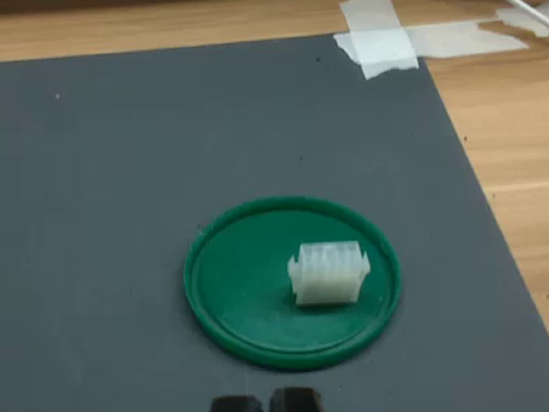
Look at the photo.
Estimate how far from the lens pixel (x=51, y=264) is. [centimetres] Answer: approximately 35.9 cm
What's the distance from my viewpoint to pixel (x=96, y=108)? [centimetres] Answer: approximately 43.6 cm
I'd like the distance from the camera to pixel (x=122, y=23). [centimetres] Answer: approximately 49.6 cm
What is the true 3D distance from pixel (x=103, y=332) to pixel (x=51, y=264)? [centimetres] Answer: approximately 4.6 cm
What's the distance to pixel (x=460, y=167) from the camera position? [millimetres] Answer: approximately 397 mm
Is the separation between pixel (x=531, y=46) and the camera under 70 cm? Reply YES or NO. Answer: YES
